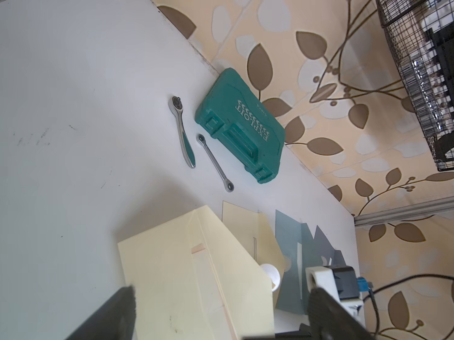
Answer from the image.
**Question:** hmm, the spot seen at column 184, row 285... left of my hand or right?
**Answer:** left

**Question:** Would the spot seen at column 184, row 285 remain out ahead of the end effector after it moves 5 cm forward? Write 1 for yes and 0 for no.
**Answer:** 1

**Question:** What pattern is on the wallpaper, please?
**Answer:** Leaves and branches

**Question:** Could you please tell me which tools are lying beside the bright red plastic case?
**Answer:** The plastic case is actually green, and a ratchet and a wrench are lying beside it.

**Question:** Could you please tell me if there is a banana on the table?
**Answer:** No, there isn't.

